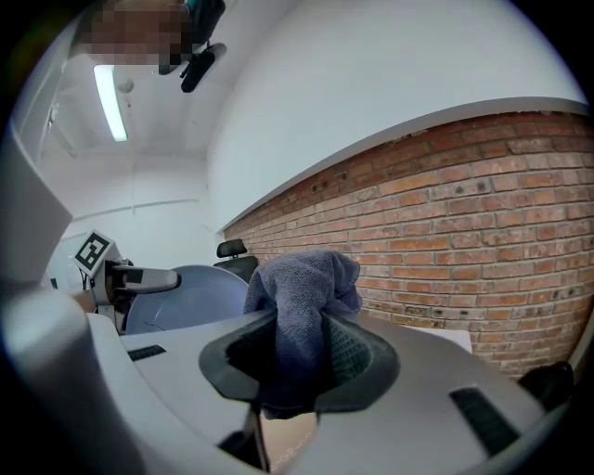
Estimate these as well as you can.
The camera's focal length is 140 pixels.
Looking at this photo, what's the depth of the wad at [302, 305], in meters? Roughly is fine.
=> 0.08 meters
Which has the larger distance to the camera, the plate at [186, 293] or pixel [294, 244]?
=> pixel [294, 244]
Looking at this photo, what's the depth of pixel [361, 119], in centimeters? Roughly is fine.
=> 44 centimeters
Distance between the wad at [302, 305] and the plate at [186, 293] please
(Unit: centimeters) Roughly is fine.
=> 25 centimeters
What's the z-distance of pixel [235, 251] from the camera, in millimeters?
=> 1691 millimeters
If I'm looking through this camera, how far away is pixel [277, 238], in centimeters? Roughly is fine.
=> 129 centimeters
